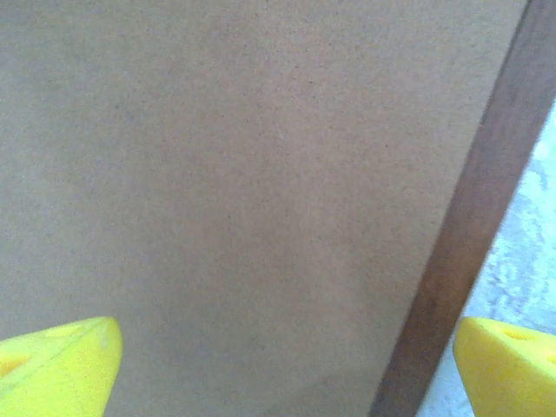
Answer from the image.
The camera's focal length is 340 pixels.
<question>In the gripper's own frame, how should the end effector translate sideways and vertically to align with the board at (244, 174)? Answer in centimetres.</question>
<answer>left 1.5 cm, then up 3.2 cm</answer>
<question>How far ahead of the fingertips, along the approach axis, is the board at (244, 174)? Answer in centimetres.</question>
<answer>around 4.3 cm</answer>
